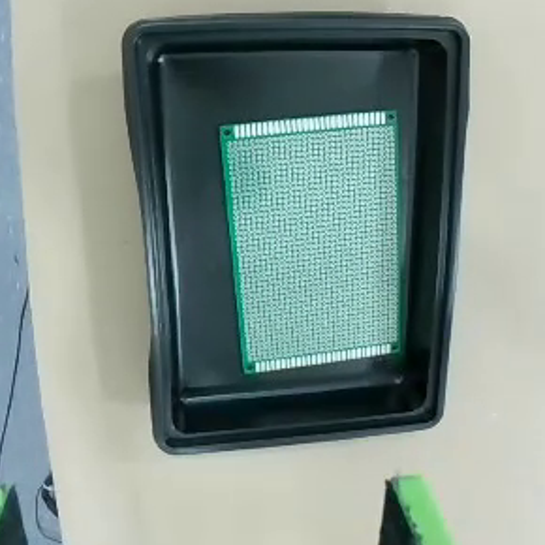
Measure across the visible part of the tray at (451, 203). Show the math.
Real size ≈ 13.3 cm
Opposite edges: (143, 236), (459, 228)
Apparent size = sqrt((459 - 143)^2 + (236 - 228)^2) = 316 px
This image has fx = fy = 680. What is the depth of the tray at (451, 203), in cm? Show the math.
Depth = focal length * real size / apparent size = 680 * 13.3 / 316 = 28.6 cm
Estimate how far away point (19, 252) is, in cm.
119.0
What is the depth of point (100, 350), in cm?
31.9
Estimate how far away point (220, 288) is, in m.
0.309
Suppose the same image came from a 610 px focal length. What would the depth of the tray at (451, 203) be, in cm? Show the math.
Depth = focal length * real size / apparent size = 610 * 13.3 / 316 = 25.7 cm
